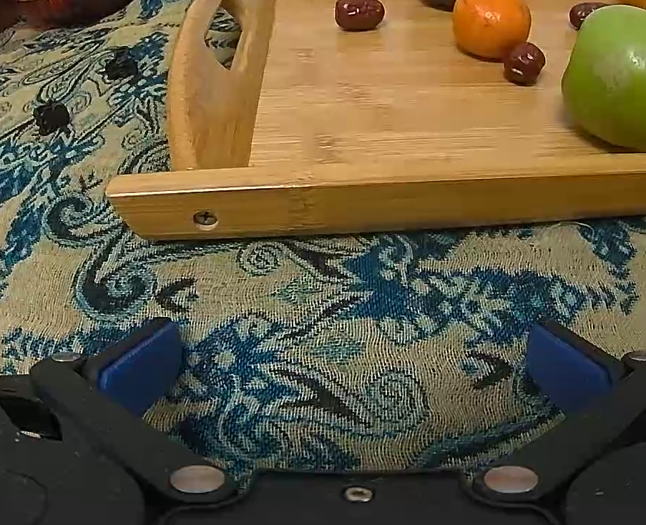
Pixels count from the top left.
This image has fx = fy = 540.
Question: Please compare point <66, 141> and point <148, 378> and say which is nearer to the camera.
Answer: Point <148, 378>.

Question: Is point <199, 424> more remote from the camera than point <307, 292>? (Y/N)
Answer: N

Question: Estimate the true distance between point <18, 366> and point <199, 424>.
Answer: Straight line: 6.7 cm.

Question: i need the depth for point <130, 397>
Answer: I'd estimate 10.8 cm.

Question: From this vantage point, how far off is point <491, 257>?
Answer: Around 17.7 cm.

